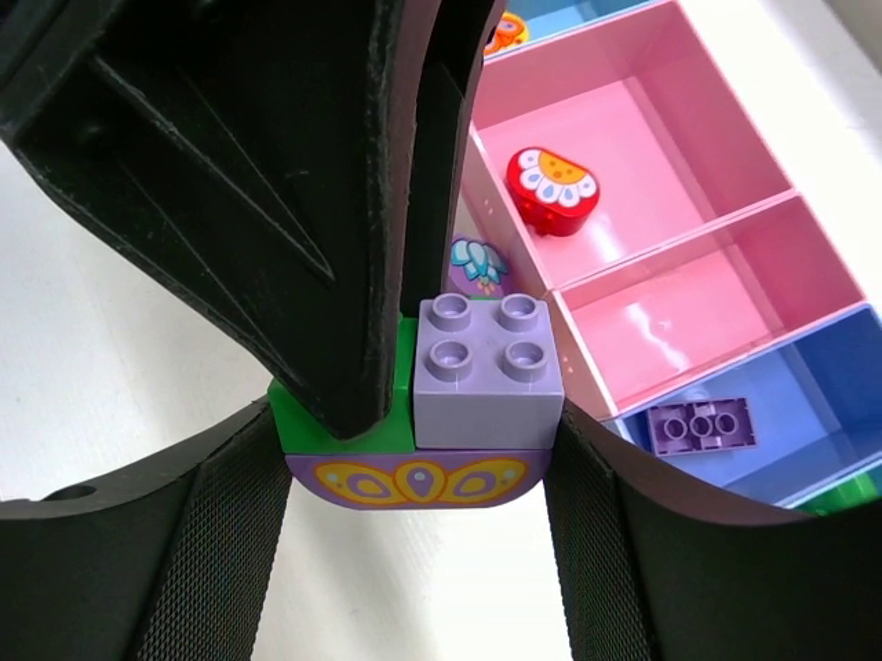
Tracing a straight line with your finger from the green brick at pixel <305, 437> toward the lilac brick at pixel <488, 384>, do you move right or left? Right.
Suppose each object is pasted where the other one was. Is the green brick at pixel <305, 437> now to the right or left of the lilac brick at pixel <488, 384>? Right.
